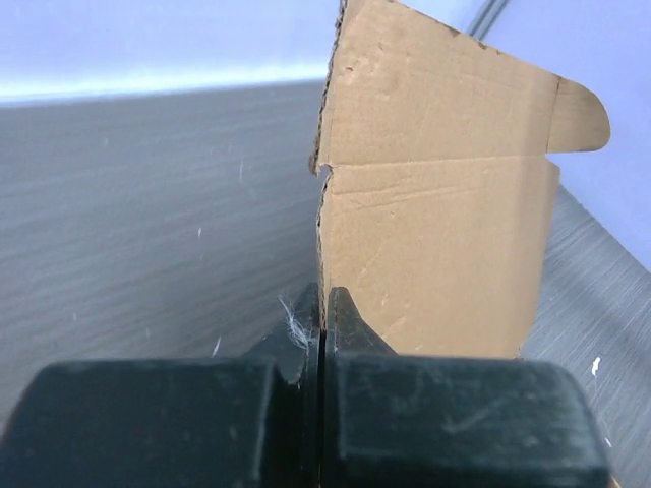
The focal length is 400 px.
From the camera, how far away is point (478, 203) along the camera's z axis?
0.789 ft

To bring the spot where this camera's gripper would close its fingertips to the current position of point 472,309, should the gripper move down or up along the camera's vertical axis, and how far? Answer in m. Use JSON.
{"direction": "down", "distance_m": 0.026}

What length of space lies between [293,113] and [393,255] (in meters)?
0.424

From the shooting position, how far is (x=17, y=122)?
15.48 inches

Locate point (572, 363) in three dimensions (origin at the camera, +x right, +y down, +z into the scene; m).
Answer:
(0.292, 0.140, 0.467)

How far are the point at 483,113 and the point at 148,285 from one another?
293mm

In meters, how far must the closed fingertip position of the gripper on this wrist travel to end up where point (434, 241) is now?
0.089

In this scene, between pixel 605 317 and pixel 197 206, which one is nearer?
pixel 197 206

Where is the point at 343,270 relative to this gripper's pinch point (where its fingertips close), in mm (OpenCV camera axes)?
(9, -7, 13)

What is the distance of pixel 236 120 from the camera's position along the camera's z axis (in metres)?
0.507

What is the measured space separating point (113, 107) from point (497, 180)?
0.418 metres

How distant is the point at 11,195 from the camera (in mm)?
348

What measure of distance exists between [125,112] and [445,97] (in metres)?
0.396

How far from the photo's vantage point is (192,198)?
413 millimetres

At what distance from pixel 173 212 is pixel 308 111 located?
271mm

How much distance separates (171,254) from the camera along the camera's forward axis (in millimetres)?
369

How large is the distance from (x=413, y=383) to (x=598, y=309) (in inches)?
25.00

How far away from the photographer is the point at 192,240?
38.6 centimetres

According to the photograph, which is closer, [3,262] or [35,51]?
[3,262]

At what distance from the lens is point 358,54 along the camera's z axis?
0.147m

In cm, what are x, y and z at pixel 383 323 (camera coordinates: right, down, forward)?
(2.8, 3.8, 19.3)

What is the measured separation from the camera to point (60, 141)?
39.7 cm

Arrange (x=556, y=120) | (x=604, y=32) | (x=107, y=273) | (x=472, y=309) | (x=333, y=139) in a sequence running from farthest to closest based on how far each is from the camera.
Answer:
(x=604, y=32) → (x=107, y=273) → (x=556, y=120) → (x=472, y=309) → (x=333, y=139)

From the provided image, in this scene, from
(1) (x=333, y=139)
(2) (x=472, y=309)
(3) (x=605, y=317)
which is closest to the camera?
(1) (x=333, y=139)

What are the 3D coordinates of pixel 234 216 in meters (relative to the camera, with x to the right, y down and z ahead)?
(-0.096, -0.031, 0.420)

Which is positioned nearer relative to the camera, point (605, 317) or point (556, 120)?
point (556, 120)

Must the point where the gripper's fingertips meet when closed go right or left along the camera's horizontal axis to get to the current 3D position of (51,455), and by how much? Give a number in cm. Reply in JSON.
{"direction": "left", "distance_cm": 1.9}
